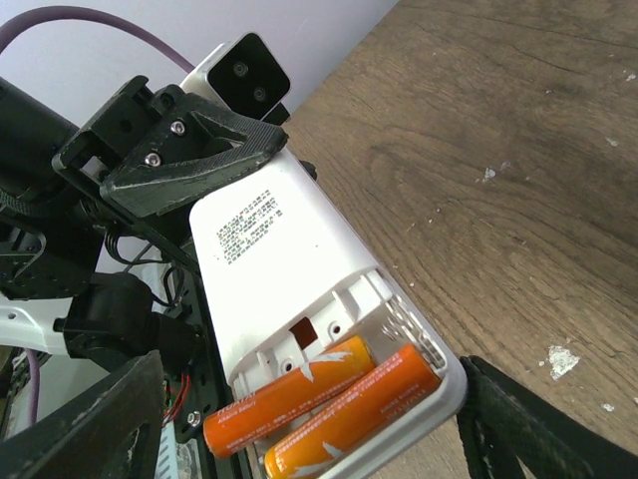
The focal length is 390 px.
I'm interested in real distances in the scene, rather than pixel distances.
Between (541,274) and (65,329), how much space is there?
39.3 cm

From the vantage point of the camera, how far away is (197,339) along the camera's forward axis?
0.453 metres

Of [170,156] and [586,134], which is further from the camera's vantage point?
[586,134]

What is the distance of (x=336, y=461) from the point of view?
8.2cm

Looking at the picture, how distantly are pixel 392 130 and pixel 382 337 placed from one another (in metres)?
0.382

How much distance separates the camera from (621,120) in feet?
0.936

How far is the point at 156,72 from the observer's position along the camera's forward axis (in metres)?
0.558

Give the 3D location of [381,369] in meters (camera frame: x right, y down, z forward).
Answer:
(0.014, 0.028, 0.083)

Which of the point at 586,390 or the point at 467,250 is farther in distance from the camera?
the point at 467,250

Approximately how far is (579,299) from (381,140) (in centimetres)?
26.6

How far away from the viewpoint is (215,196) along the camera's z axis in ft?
0.524

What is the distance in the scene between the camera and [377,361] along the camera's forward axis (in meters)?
0.093

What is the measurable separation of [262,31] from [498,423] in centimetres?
62.6

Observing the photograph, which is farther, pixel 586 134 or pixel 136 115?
pixel 586 134

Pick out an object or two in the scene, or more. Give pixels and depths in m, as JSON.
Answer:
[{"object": "remote", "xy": [279, 249], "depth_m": 0.119}]

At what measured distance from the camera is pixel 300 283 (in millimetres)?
107

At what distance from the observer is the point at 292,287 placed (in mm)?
108

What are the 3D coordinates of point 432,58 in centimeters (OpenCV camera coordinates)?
(13.6, -21.4, 45.6)
